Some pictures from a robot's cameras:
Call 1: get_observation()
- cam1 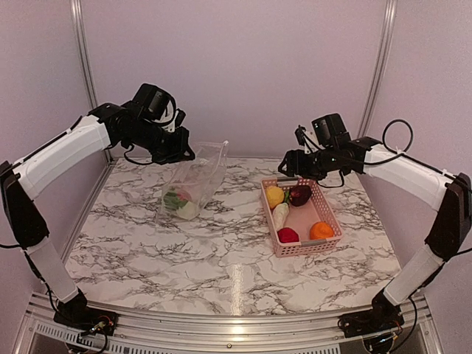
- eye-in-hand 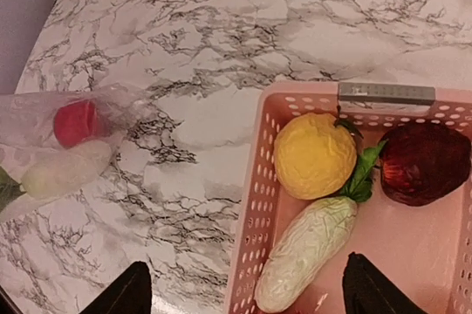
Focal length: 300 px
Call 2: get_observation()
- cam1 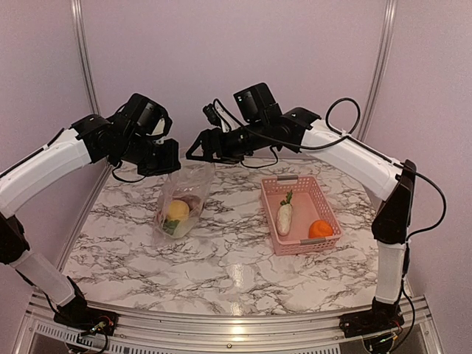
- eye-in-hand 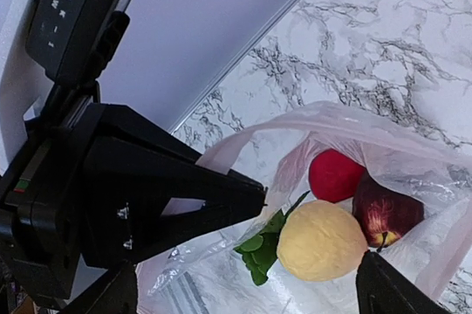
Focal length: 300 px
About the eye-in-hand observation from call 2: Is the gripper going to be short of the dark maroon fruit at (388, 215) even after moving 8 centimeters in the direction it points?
Yep
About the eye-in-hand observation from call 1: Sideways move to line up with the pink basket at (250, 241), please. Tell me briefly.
Close to 0.7 centimeters to the right.
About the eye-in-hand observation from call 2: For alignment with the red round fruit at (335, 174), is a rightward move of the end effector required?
Yep
